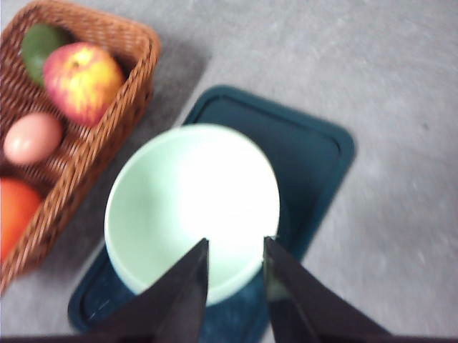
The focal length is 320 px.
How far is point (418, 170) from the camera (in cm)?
26.6
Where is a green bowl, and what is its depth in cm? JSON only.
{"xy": [199, 181], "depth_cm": 28.3}
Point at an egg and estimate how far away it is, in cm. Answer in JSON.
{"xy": [32, 138], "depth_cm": 31.2}
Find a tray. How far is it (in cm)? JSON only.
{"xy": [309, 150], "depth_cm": 28.9}
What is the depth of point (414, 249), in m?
0.248
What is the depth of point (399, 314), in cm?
23.7
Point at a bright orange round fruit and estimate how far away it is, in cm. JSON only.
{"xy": [19, 201], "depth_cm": 28.1}
